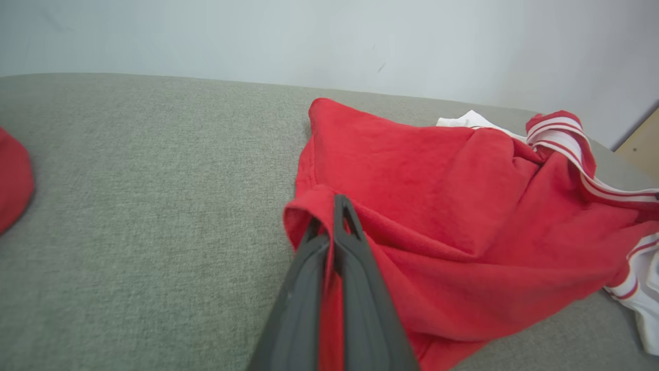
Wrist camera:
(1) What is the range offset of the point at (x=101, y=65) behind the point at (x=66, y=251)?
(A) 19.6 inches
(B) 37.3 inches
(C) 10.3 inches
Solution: (C) 10.3 inches
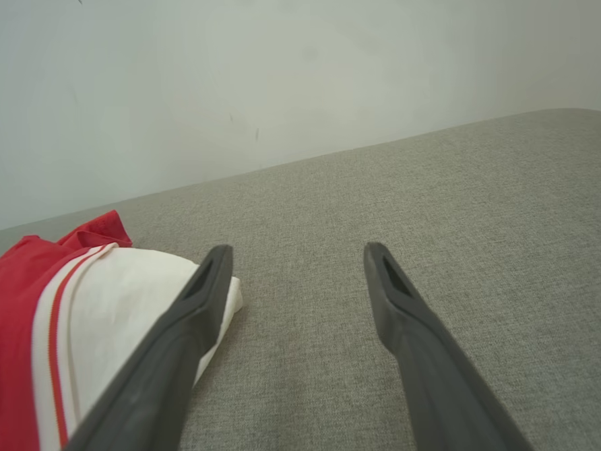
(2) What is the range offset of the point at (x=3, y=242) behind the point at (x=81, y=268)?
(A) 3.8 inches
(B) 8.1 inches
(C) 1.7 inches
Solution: (B) 8.1 inches
